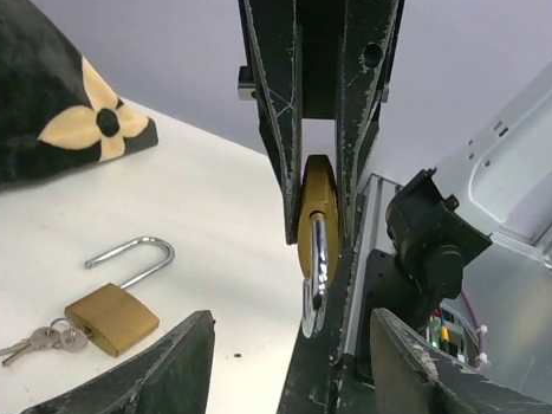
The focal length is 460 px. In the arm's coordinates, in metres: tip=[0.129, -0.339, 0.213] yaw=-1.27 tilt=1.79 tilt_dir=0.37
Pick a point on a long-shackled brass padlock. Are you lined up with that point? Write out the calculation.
Long-shackled brass padlock: pixel (114, 318)
Where the gripper would land if it went straight down: below the image
Gap right in the image ≈ -0.088 m
Gap up in the image ≈ 0.148 m
Image right, in the arm's axes = (cos(yaw), sin(yaw)) = (cos(-1.27), sin(-1.27)) = (0.296, -0.955)
Image up, in the arm's axes = (-sin(yaw), cos(yaw)) = (0.955, 0.296)
Move = gap right × image right + gap up × image up = -0.088 × (0.296, -0.955) + 0.148 × (0.955, 0.296) = (0.115, 0.128) m
Target = tip + move = (0.129, -0.339) + (0.115, 0.128) = (0.244, -0.211) m
Distance to move = √(0.115² + 0.128²) = 0.172 m
Lined up (within 0.02 m)? 0.172 ≥ 0.02, so no
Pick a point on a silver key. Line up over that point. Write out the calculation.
Silver key: pixel (45, 337)
Where the gripper would land if it went straight down: below the image
Gap right in the image ≈ -0.130 m
Gap up in the image ≈ 0.126 m
Image right, in the arm's axes = (cos(yaw), sin(yaw)) = (cos(-1.27), sin(-1.27)) = (0.296, -0.955)
Image up, in the arm's axes = (-sin(yaw), cos(yaw)) = (0.955, 0.296)
Move = gap right × image right + gap up × image up = -0.130 × (0.296, -0.955) + 0.126 × (0.955, 0.296) = (0.082, 0.161) m
Target = tip + move = (0.129, -0.339) + (0.082, 0.161) = (0.211, -0.178) m
Distance to move = √(0.082² + 0.161²) = 0.181 m
Lined up already (within 0.02 m)? 0.181 ≥ 0.02, so no
